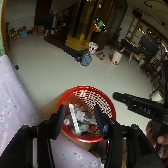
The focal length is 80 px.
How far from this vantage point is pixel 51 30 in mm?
2383

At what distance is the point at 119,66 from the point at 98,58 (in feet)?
2.460

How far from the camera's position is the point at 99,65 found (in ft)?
6.600

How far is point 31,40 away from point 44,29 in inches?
27.66

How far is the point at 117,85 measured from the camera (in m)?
1.674

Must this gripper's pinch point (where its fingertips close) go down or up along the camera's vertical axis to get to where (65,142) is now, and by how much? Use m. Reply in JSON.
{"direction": "down", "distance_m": 0.132}

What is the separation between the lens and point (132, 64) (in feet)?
9.836

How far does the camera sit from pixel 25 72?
1.222 metres

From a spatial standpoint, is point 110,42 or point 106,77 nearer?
point 106,77

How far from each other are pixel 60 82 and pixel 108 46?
322.2 cm

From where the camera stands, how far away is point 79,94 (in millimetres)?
324

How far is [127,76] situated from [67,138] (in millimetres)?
2357

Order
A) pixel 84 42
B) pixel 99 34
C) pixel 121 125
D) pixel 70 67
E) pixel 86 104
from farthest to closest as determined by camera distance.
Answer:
pixel 99 34
pixel 84 42
pixel 70 67
pixel 86 104
pixel 121 125

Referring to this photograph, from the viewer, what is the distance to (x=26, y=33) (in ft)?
8.102

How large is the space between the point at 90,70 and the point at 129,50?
7.620 feet

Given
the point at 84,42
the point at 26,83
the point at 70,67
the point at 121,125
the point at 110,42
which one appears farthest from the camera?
the point at 110,42

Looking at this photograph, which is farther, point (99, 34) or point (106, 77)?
point (99, 34)

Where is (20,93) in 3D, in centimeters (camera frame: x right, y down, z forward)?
(-25.0, 3.5, 23.7)

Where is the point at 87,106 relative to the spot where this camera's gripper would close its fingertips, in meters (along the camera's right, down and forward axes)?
(0.023, 0.071, 0.249)

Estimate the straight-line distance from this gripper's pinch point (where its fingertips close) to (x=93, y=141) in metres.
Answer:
0.142

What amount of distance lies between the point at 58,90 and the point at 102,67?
1290 mm

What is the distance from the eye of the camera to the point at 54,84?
1.249 m

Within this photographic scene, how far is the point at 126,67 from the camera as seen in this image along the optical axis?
2.487 meters

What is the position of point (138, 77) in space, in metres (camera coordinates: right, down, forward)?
(1.984, -0.260, 2.378)

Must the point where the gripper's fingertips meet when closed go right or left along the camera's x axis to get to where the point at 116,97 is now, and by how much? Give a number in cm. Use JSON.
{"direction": "right", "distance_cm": 8.2}

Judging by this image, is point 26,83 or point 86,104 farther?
point 26,83

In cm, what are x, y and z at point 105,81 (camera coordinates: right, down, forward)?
(46.1, -6.3, 165.1)
